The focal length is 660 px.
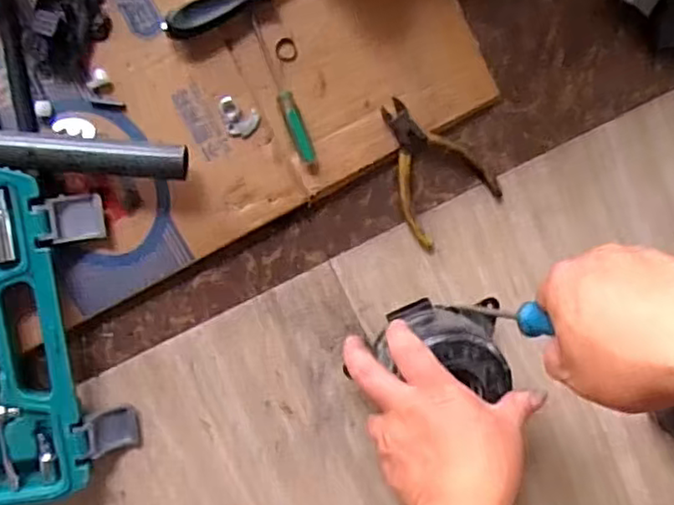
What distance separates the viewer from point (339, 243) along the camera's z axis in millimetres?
536

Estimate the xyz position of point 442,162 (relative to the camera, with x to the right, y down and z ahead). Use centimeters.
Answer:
(8.5, -7.3, 53.5)

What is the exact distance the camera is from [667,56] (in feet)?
1.76

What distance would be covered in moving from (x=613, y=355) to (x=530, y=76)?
12.20 inches

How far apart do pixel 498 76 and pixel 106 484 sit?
1.513 feet

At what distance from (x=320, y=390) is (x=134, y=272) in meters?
0.18

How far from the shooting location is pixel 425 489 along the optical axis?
0.41m

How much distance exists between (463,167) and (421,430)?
21.6 cm

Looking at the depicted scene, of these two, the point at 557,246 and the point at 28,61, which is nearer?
the point at 28,61

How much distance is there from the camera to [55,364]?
0.49m

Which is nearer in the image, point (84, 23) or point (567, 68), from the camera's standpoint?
point (84, 23)

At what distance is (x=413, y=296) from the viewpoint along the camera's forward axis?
0.54m

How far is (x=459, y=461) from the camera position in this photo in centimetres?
41.3

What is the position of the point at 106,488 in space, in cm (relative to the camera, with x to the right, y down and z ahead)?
(-18.9, 19.4, 54.4)

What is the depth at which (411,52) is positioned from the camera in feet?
1.67

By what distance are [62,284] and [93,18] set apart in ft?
0.66

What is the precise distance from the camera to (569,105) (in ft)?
1.77

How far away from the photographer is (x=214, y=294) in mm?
532

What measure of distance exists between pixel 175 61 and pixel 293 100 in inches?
3.68

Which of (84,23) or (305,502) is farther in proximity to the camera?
(305,502)

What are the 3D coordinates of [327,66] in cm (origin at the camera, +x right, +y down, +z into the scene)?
(-0.7, -14.2, 50.4)
